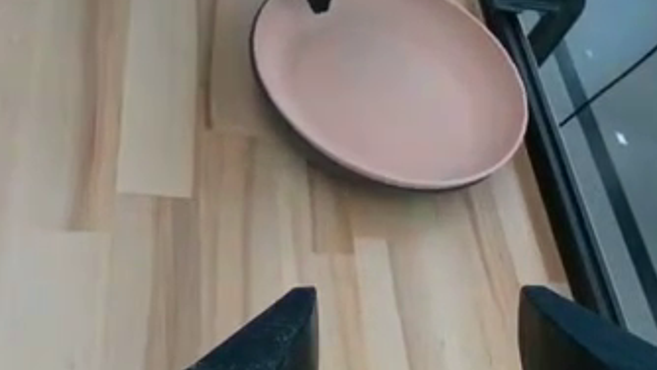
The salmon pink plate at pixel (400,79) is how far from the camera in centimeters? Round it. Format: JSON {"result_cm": 48}
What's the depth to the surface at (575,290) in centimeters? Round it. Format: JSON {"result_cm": 42}
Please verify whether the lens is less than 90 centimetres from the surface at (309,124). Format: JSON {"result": true}
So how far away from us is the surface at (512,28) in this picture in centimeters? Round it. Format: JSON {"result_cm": 54}
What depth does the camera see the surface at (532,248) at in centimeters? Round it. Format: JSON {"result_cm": 43}
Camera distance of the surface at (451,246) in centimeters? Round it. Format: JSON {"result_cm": 41}
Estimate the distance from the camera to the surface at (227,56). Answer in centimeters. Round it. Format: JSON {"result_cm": 44}
